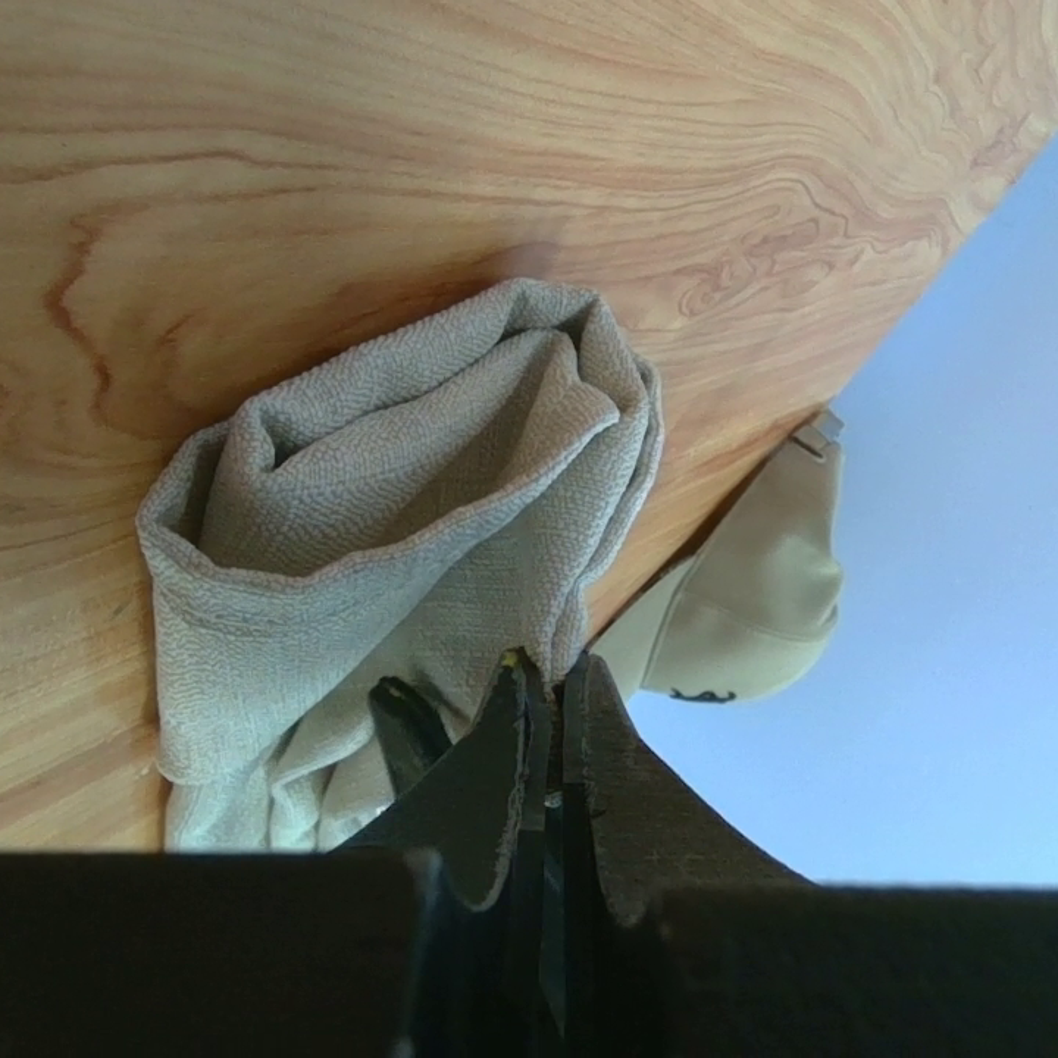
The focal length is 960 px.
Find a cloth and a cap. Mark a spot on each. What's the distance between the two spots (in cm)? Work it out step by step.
Cloth: at (387, 523), depth ≈ 13.8 cm
Cap: at (719, 637), depth ≈ 57.8 cm
Difference across the image ≈ 13.6 cm
Depth difference = 57.8 - 13.8 = 44.0 cm
Distance = √(difference across the image² + depth difference²) = √(13.6² + 44.0²) = 46.1 cm
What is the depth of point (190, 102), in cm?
8.5
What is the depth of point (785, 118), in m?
0.200
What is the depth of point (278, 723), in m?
0.155
